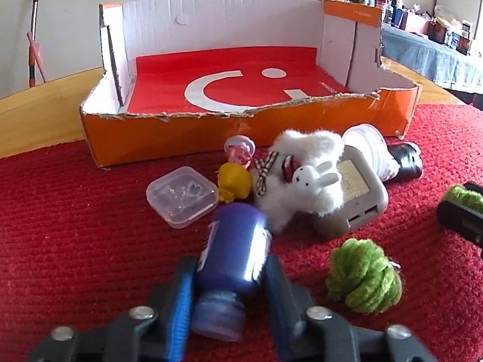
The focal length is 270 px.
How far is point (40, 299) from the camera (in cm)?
11.1
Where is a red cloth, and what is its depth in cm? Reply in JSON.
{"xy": [24, 245], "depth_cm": 13.5}
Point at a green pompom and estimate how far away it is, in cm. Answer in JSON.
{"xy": [362, 279], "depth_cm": 10.3}
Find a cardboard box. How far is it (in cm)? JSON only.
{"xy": [343, 32], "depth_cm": 28.3}
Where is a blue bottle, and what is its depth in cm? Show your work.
Location: (232, 259)
Endpoints: (198, 263), (259, 279)
Span in pixels = sqrt((259 - 198)^2 + (279 - 263)^2) = 63 px
Actual span: about 2.6 cm
Depth = focal length * actual span / span in pixels = 270 * 2.6 / 63 = 11.1 cm
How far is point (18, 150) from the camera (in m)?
0.23
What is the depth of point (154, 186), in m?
0.16
